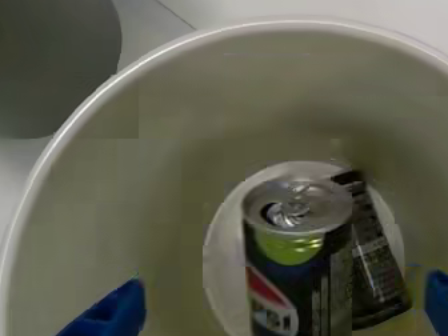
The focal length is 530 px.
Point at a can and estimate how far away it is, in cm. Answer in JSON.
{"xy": [378, 286], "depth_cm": 34.4}
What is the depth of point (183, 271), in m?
0.34
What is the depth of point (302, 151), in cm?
35.6
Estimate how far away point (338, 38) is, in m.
0.19
